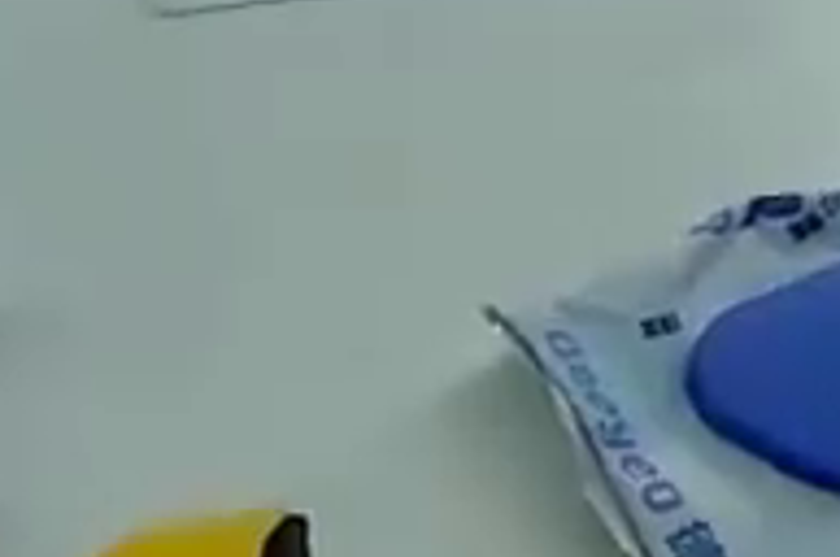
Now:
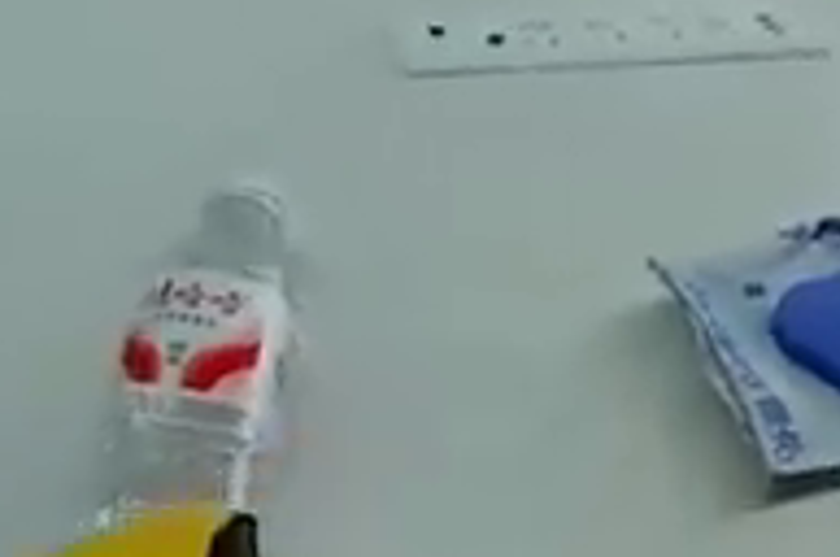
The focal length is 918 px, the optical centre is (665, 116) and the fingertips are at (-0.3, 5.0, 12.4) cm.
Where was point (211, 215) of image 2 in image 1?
out of view
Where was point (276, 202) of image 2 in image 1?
out of view
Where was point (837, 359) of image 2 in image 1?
[786, 430]
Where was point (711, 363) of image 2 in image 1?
[595, 479]
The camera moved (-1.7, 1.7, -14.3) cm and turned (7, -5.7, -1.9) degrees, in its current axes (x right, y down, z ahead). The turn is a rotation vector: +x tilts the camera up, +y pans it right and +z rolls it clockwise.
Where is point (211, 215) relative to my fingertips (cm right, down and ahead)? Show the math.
Same point in image 1: out of view, so can't triangulate
Estimated depth ≈ 29.2 cm
Right of the camera ≈ -15.9 cm
Down from the camera ≈ 3.5 cm
Offset = (right, down, depth) − fingertips = (-15.9, 3.5, 29.2) − (-0.3, 5.0, 12.4) = (-15.6, -1.5, 16.8) cm
If I closed now, would that point be between the fingertips? no
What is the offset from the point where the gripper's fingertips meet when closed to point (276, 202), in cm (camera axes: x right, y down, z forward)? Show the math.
Same point in image 1: out of view, so can't triangulate
Estimated depth ≈ 31.5 cm
Right of the camera ≈ -14.3 cm
Down from the camera ≈ 3.1 cm
Offset = (right, down, depth) − fingertips = (-14.3, 3.1, 31.5) − (-0.3, 5.0, 12.4) = (-14.0, -1.9, 19.1) cm
If I closed now, would that point be between the fingertips? no
